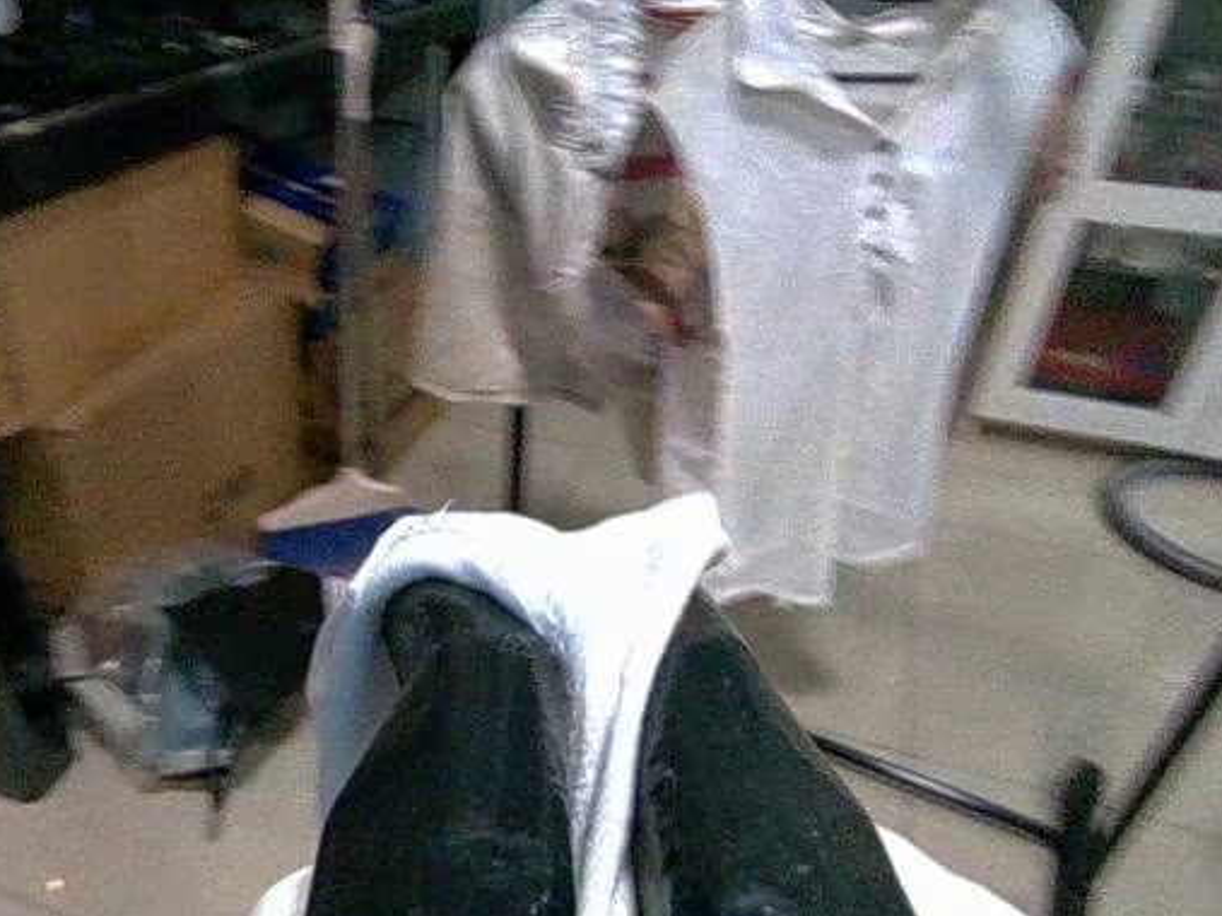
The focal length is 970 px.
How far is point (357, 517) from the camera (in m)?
1.300
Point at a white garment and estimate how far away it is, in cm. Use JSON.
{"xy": [856, 210], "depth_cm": 76.6}
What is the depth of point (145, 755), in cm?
104.9
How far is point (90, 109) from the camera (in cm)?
94.4
